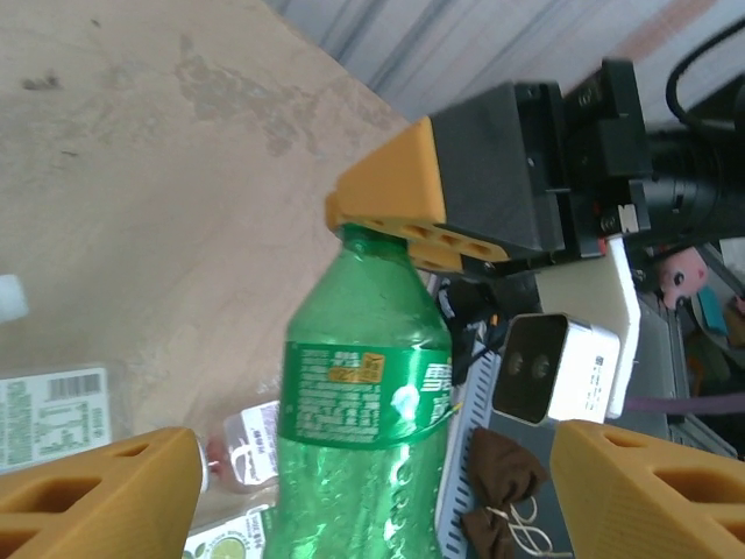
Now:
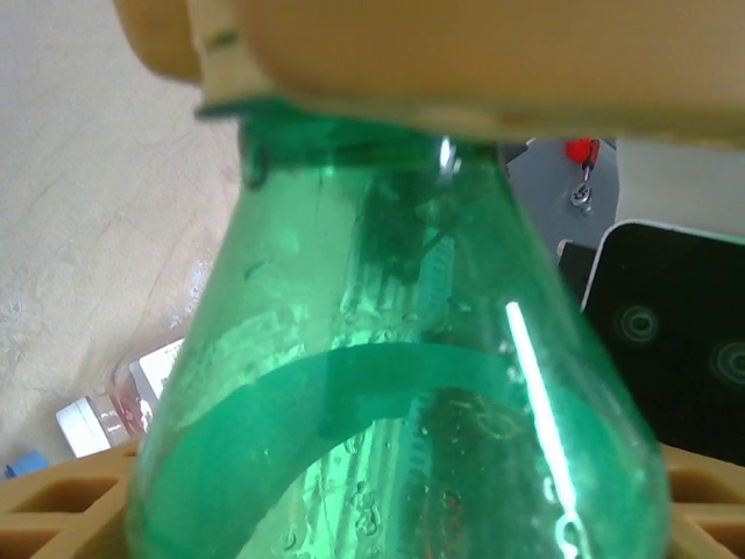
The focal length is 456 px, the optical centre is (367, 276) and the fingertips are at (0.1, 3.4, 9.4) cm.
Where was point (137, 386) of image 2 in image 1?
[227, 438]
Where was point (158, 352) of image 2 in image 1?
[249, 409]
